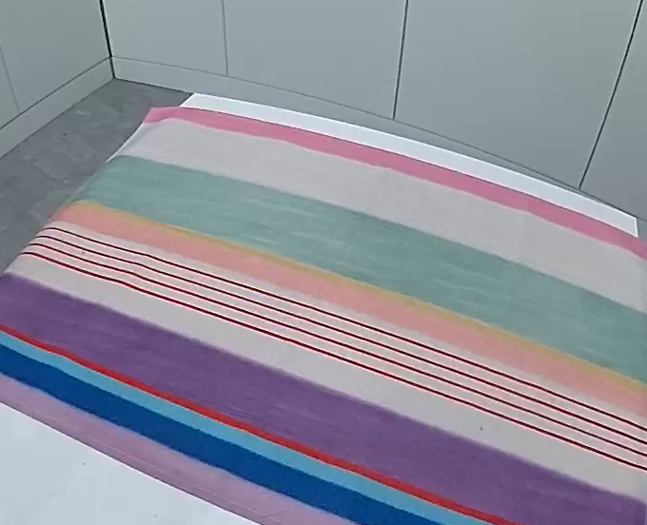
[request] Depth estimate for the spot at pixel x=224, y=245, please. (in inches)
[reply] About 20 inches
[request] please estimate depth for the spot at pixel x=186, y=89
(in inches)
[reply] About 64 inches
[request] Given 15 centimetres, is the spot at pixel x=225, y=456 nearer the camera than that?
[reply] No
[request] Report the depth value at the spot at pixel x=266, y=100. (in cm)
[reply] About 154 centimetres
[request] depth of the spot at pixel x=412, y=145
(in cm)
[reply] About 64 centimetres
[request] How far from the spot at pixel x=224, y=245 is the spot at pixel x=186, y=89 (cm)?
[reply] About 127 centimetres
